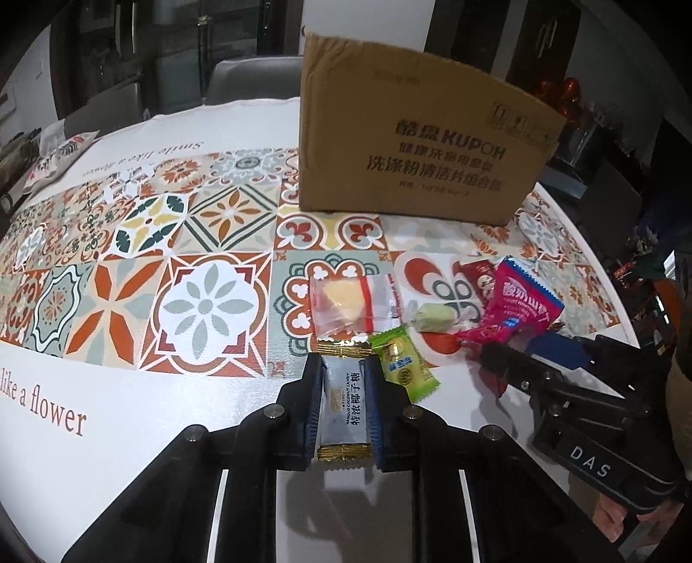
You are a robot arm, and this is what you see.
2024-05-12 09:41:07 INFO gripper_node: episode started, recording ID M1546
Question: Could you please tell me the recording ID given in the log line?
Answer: The recording ID is M1546.

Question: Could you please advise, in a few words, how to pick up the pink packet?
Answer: Grip it gently, without crushing it.

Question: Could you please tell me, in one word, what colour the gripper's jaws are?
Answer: Black

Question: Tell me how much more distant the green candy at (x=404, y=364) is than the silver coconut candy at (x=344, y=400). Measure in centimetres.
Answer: 2.6cm.

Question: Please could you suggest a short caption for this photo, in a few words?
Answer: Wrapped sweets on a patterned tabletop

